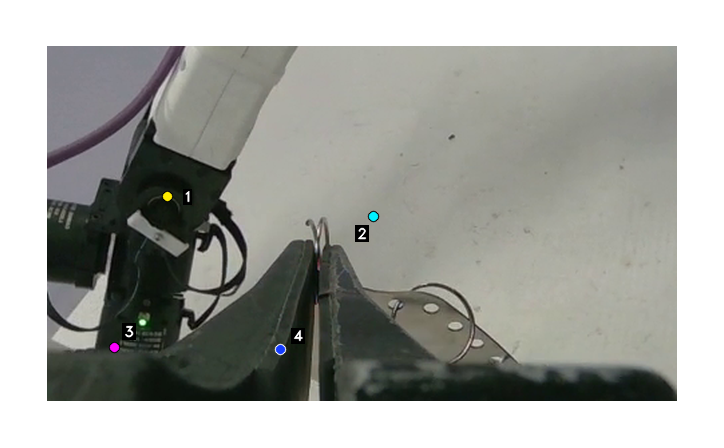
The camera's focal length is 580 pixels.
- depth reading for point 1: 35 cm
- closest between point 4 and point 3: point 4
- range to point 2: 57 cm
